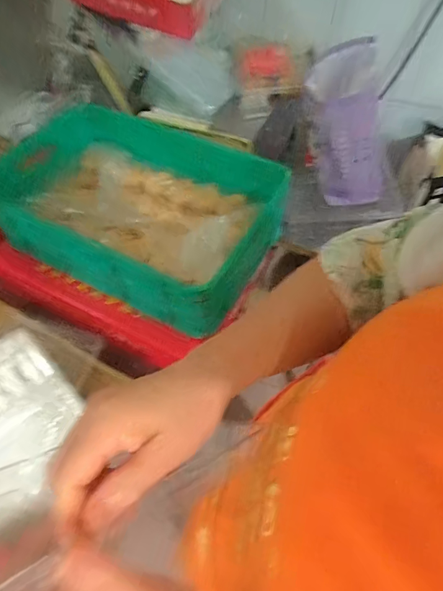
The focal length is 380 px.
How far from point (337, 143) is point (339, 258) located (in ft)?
1.993

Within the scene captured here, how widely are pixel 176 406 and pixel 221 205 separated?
599mm

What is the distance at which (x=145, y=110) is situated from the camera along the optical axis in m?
0.903

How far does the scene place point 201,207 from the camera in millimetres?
790

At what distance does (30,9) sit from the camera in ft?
3.367

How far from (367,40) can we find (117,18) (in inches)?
22.54

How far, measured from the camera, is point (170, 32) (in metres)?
0.852

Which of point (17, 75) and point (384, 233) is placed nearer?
point (384, 233)

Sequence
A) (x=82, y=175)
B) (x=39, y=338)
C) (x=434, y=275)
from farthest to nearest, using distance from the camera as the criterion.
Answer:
(x=82, y=175)
(x=39, y=338)
(x=434, y=275)

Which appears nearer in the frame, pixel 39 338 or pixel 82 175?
pixel 39 338

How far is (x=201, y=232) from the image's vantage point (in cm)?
77.2

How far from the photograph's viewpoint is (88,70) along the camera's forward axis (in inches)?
43.53

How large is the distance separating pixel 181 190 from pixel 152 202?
0.068m

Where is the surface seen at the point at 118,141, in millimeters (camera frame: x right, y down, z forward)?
(-230, -344, 848)

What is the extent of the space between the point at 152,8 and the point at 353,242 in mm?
784

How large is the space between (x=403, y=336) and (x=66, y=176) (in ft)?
2.561

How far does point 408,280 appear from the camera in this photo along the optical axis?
297 millimetres

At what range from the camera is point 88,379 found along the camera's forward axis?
0.727 meters

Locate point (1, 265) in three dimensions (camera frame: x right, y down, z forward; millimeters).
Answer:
(-453, -62, 781)

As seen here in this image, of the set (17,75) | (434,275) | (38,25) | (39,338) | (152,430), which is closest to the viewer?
(152,430)

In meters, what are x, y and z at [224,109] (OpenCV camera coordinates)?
(0.007, -0.451, 0.919)

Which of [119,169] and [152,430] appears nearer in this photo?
[152,430]

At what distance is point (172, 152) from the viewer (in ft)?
2.672
